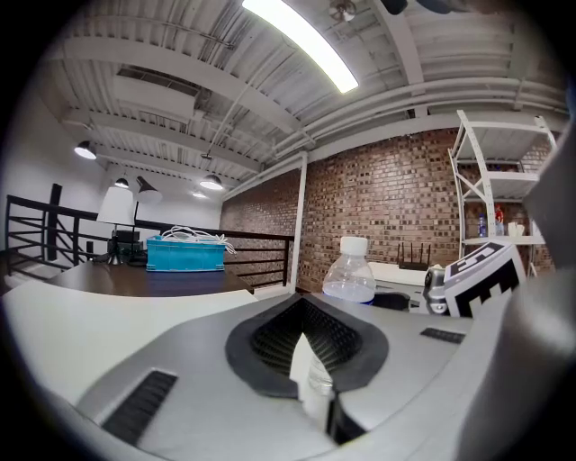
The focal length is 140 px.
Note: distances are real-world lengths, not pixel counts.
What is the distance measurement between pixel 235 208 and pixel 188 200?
5.714 ft

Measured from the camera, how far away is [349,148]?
1.75 metres

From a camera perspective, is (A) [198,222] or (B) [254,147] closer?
(B) [254,147]

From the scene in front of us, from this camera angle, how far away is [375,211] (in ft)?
4.84

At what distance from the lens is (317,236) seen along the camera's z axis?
6.554 ft

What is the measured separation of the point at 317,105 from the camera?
1550 mm

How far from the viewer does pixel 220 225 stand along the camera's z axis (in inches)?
197.33

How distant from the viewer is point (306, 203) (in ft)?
7.27

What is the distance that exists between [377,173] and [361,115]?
2.463 ft

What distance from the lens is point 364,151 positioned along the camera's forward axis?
160.1 centimetres

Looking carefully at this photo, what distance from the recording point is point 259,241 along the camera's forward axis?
113.20 inches

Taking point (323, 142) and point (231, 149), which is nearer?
point (323, 142)

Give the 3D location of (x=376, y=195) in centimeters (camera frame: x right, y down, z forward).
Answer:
(98.2, -39.2, 147.4)

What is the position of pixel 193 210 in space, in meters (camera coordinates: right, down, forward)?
(-3.531, -0.626, 4.041)

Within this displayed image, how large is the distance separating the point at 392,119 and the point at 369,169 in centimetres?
81.5

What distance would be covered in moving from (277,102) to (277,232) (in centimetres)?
220.1

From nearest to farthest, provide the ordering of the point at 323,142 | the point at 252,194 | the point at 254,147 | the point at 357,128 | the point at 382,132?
the point at 382,132
the point at 357,128
the point at 323,142
the point at 254,147
the point at 252,194
